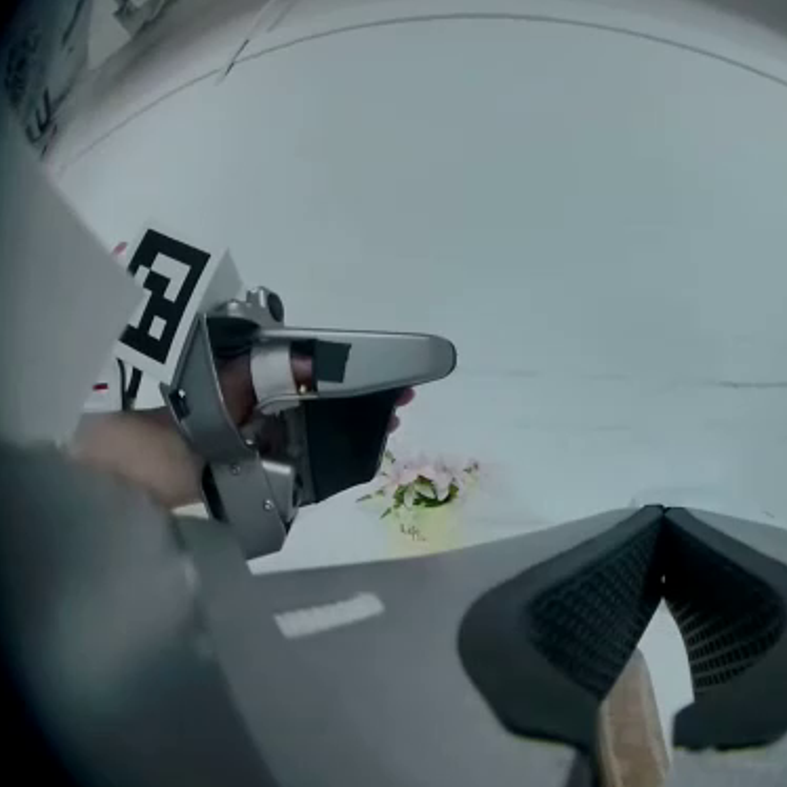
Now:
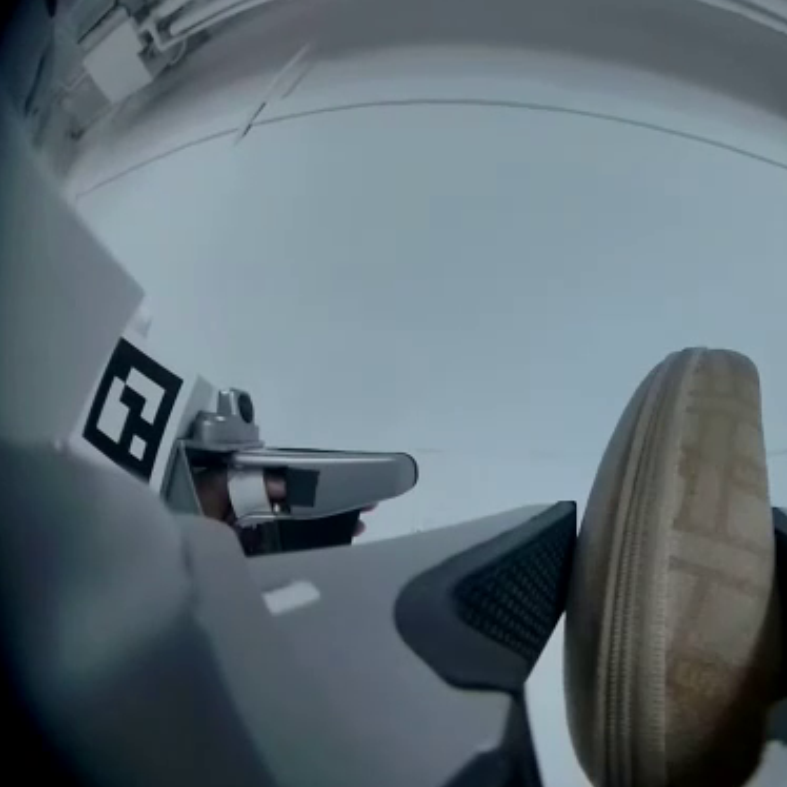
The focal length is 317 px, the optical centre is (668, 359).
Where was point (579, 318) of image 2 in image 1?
[568, 231]
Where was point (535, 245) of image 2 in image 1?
[523, 154]
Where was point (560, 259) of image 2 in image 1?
[549, 169]
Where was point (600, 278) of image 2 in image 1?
[592, 189]
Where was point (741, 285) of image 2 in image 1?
[747, 205]
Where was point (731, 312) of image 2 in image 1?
[735, 233]
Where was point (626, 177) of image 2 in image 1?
[625, 88]
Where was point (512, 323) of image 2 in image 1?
[495, 235]
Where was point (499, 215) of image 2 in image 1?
[486, 126]
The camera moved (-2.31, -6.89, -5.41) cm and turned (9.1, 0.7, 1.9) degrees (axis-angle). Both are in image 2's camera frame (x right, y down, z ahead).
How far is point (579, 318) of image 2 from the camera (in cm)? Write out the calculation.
Same point in image 1: (568, 231)
Lens distortion: too large to triangulate
Depth: about 72.5 cm
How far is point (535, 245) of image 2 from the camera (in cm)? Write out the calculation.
Same point in image 1: (523, 154)
Lens distortion: too large to triangulate
Depth: about 73.1 cm
